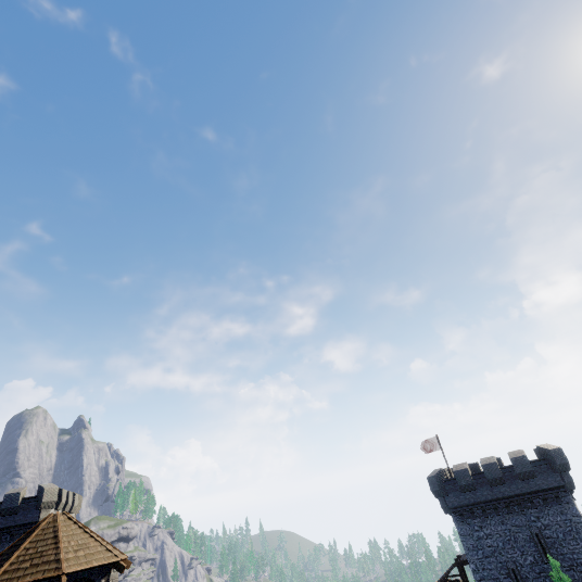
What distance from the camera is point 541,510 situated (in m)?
29.2

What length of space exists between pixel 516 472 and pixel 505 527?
15.3 feet

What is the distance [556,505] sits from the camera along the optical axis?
28879mm

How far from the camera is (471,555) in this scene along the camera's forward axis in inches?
1203

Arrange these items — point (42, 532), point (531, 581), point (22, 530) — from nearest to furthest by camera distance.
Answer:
point (42, 532) → point (531, 581) → point (22, 530)

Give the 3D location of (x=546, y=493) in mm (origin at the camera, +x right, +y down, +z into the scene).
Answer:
(21638, 17262, 29157)

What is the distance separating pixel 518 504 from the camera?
1182 inches

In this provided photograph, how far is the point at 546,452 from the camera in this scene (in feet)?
98.0

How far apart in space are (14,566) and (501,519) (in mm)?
34750

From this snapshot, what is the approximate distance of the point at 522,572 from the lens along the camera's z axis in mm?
28475

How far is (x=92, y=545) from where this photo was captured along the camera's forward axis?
51.1 ft

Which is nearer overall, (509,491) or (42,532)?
(42,532)

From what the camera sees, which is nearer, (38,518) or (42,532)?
(42,532)

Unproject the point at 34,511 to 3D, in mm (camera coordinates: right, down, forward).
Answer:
(-24287, 21184, 34076)

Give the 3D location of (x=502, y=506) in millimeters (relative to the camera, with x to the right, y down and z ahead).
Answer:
(18744, 19241, 30678)

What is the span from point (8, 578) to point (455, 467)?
110 ft

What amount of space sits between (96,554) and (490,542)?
104 feet

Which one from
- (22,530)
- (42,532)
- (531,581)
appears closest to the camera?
(42,532)

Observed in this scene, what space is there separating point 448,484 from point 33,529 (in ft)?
106

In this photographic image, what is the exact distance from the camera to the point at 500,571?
29.2 m

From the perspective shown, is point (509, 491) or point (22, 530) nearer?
point (509, 491)

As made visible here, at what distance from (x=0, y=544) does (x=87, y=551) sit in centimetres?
2780

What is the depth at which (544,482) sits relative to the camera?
29.4m
